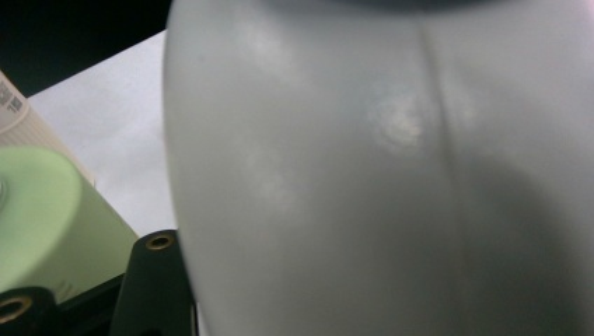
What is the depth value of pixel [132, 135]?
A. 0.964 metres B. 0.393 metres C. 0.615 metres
B.

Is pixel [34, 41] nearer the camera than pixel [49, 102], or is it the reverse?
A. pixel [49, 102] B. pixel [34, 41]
A.

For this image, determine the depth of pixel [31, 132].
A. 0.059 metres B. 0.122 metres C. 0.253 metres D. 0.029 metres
C.

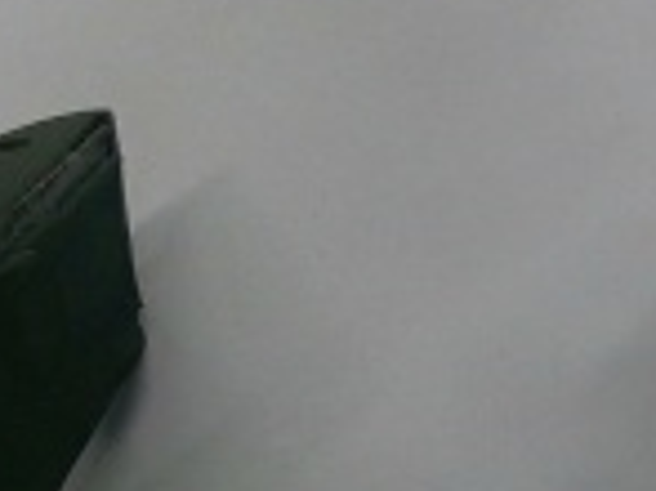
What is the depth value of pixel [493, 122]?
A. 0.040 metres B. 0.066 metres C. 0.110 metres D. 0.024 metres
C.

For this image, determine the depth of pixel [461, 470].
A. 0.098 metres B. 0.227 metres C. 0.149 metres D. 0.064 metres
A.

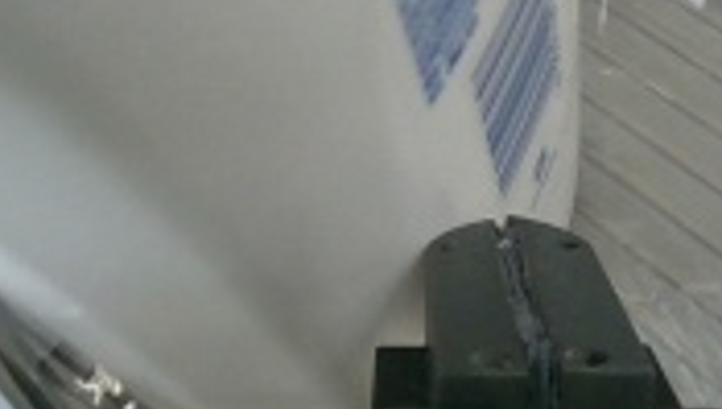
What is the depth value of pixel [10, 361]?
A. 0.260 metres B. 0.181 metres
B.

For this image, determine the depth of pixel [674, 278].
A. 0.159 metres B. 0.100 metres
A.

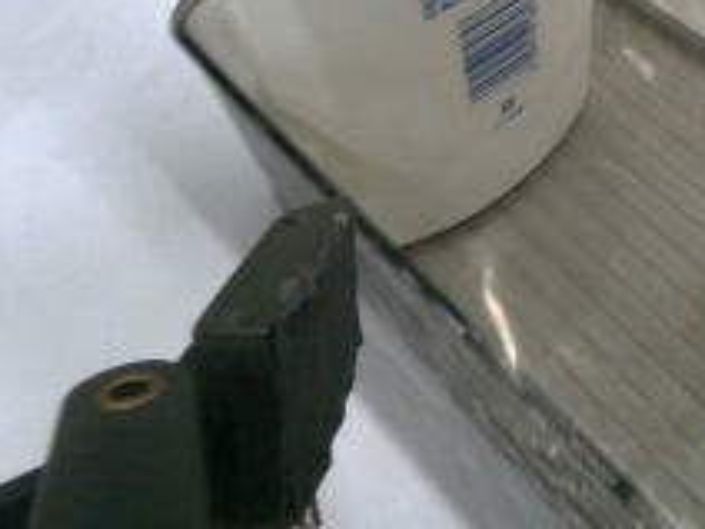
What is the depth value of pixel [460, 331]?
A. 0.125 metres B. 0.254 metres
A.

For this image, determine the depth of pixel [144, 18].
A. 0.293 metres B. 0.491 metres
A.

